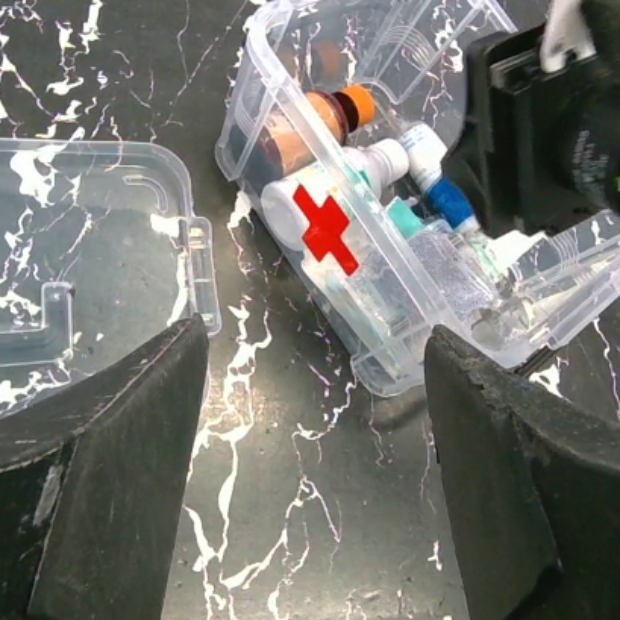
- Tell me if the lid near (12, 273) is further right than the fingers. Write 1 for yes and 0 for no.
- 0
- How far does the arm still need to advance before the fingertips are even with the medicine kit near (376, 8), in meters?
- That'd be 0.264 meters.
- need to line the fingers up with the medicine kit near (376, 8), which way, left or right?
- Right, that's it.
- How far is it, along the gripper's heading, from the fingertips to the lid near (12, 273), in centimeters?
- 12.3 centimeters or so.
